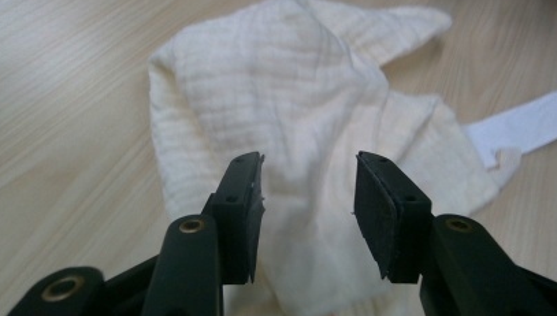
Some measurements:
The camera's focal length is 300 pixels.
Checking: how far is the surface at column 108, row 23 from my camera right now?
204 millimeters
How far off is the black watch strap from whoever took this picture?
can't see any black watch strap
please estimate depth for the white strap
191 millimeters
